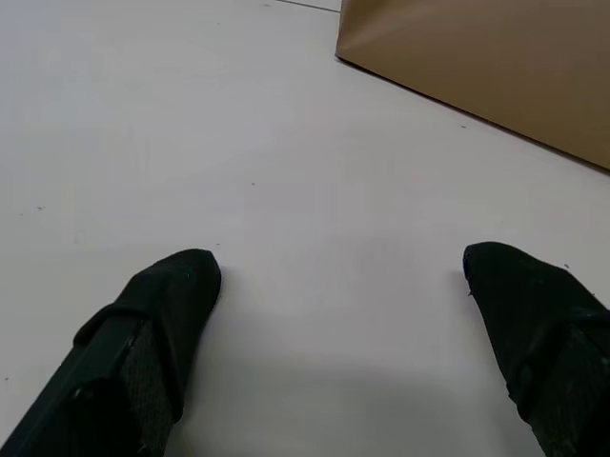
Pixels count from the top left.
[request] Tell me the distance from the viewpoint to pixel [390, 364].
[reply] It's 9.2 cm away.
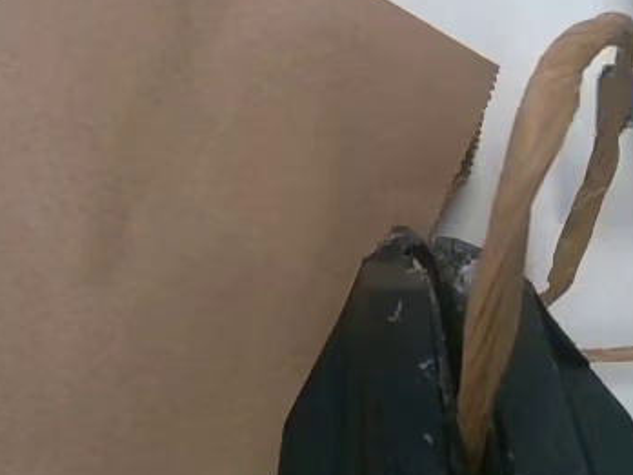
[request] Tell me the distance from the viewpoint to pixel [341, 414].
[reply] It's 6.5 cm away.
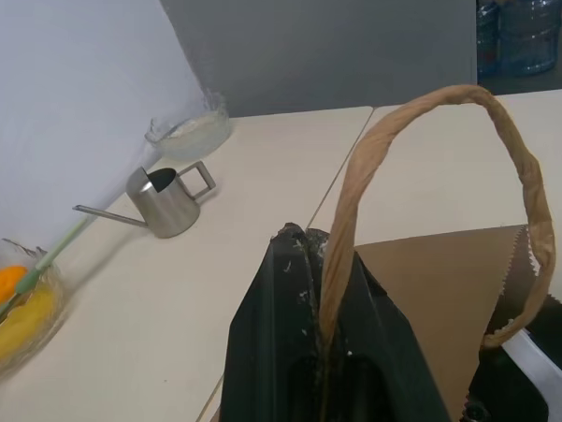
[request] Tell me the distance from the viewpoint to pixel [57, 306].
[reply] It's 43.7 cm away.
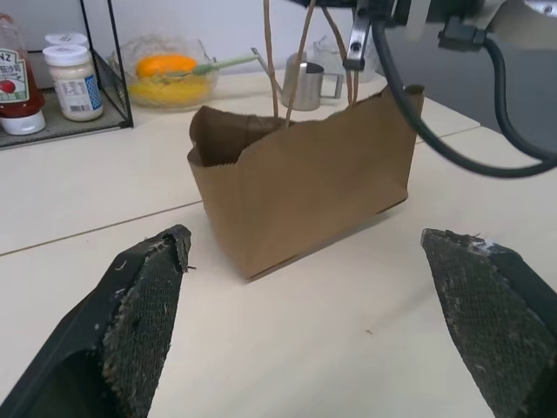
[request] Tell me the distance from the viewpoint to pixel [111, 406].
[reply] It's 6.0 cm away.
